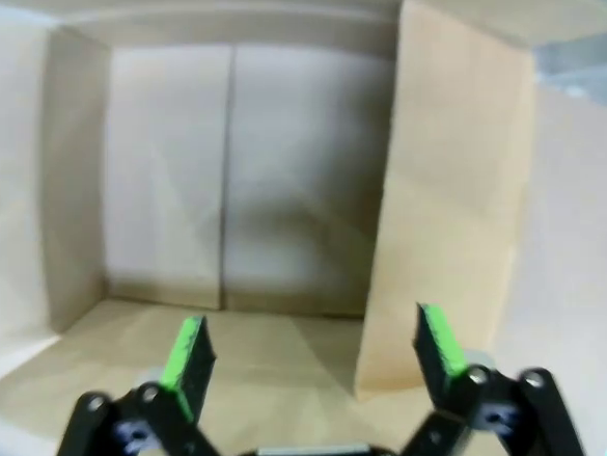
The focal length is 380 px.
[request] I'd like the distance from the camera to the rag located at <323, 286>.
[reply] I can't spot any rag.
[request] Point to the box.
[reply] <308, 183>
